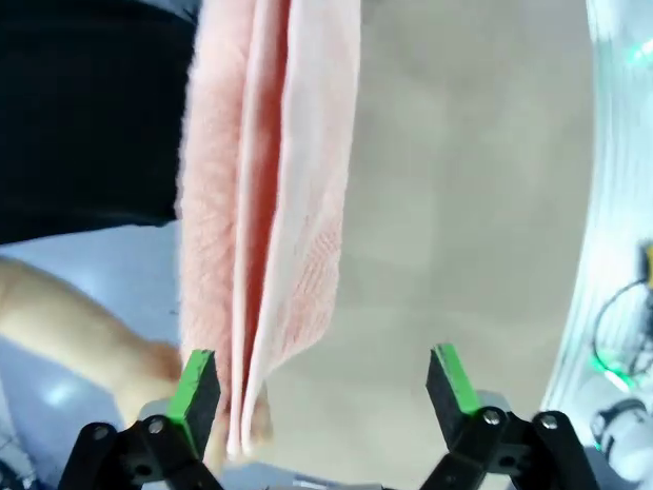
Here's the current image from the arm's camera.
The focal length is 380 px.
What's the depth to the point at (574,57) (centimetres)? 46.5
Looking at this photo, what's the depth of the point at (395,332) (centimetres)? 59.1
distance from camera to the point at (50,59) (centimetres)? 31.6
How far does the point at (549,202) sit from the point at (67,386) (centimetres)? 273.3
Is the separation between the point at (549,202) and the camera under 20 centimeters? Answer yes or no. no
